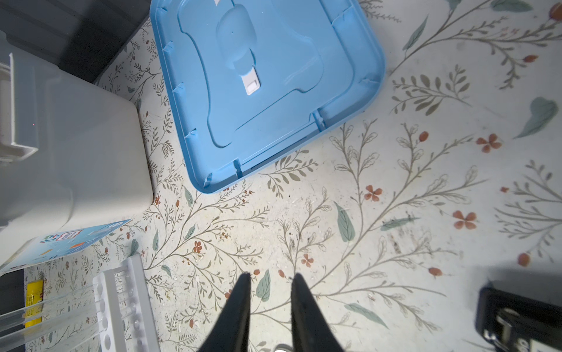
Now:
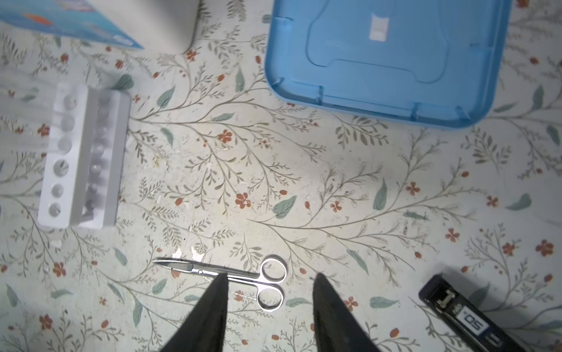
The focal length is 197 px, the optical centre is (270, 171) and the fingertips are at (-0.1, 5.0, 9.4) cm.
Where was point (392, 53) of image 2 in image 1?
[271, 89]
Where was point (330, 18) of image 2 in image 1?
[217, 105]
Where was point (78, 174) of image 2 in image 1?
[116, 341]
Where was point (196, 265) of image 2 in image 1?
out of view
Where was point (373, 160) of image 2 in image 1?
[314, 190]
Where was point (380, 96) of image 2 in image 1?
[283, 131]
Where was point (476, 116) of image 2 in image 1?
[381, 74]
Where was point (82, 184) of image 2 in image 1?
[122, 346]
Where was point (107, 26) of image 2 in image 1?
[99, 227]
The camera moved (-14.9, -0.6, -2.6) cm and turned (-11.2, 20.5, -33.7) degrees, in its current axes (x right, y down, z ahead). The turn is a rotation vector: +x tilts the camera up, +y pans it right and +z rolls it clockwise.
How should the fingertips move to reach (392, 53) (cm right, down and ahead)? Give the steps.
In image 1: (271, 89)
Lens distortion: small
Corrected for the turn = (271, 89) rotated by (11.2, -20.5, 33.7) degrees = (263, 34)
Parallax in x = 263 - 392 = -129 px
Pixels from centre = 263 - 270 = -7 px
Depth = (focal length * move right - pixels from centre * move ahead) / parallax = (197 * (-14.9) - (-7) * (-2.6)) / (-129) = (-2935.3 - 18.2) / (-129) = -2953.5 / (-129) = 22.9 cm
Right of the camera ~ 14.2 cm
Down from the camera ~ -12.8 cm
Offset = (right, down, depth) - fingertips = (14.2, -12.8, 22.9) - (-0.1, 5.0, 9.4) = (14.3, -17.8, 13.5) cm
Between the fingers? no
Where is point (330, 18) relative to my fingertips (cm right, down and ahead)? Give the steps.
In image 1: (217, 105)
Lens distortion: small
Corrected for the turn = (217, 105) rotated by (11.2, -20.5, 33.7) degrees = (198, -1)
Parallax in x = 198 - 330 = -132 px
Pixels from centre = 198 - 270 = -72 px
Depth = (focal length * move right - pixels from centre * move ahead) / parallax = (197 * (-14.9) - (-72) * (-2.6)) / (-132) = (-2935.3 - 187.2) / (-132) = -3122.5 / (-132) = 23.7 cm
Right of the camera ~ 7.2 cm
Down from the camera ~ -17.2 cm
Offset = (right, down, depth) - fingertips = (7.2, -17.2, 23.7) - (-0.1, 5.0, 9.4) = (7.3, -22.2, 14.3) cm
Between the fingers? no
